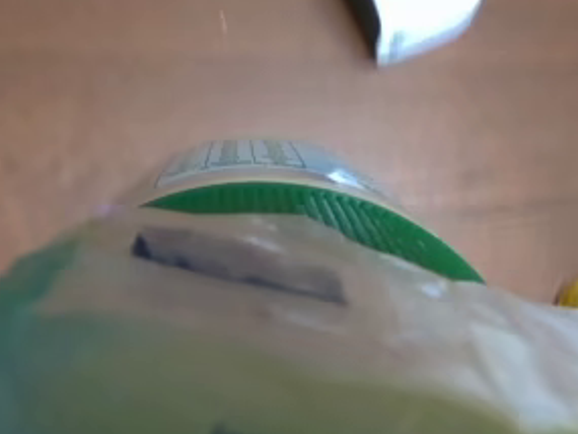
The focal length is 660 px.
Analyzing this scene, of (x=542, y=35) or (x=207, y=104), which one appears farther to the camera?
(x=542, y=35)

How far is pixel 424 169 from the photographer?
52.3cm

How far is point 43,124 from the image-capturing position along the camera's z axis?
0.491 meters

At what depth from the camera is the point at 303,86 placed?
523 millimetres

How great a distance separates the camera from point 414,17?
0.483 m

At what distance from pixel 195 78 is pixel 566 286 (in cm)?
33.1

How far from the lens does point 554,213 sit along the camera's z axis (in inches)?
20.86

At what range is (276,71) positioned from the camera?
0.523m

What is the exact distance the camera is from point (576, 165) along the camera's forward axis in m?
0.541

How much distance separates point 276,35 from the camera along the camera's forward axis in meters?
0.529

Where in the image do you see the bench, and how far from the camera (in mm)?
(17, 57), 498 mm

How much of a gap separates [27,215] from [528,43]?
0.428 m

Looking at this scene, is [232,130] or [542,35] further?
[542,35]

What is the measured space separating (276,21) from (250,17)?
22 mm

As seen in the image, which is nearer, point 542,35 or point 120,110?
point 120,110

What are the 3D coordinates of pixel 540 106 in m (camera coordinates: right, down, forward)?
(0.207, -0.091, 0.546)

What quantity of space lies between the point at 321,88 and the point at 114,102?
163 mm

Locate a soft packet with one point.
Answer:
[382, 404]

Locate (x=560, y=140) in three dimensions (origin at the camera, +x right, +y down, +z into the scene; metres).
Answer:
(0.221, -0.062, 0.543)
